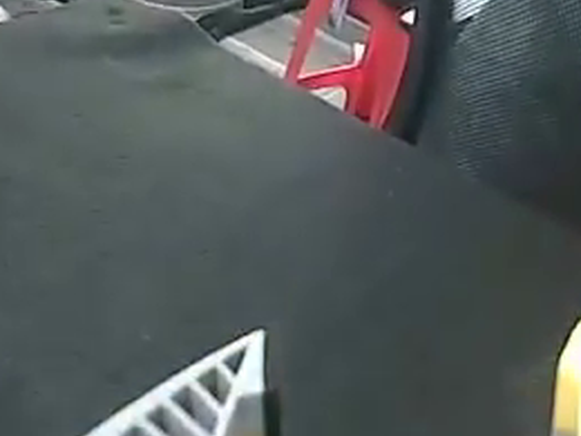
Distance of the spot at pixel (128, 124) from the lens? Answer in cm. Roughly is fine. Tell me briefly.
Maybe 53 cm.
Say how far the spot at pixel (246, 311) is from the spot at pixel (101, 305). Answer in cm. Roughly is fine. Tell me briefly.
roughly 6 cm
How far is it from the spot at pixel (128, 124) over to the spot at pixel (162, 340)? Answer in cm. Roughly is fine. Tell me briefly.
Approximately 16 cm.
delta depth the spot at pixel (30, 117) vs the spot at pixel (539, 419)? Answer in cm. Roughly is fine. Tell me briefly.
It's 10 cm deeper.
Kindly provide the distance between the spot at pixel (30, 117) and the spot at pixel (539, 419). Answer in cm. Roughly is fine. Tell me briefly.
29 cm or so.
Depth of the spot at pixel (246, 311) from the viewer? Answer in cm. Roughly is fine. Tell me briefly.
About 44 cm.
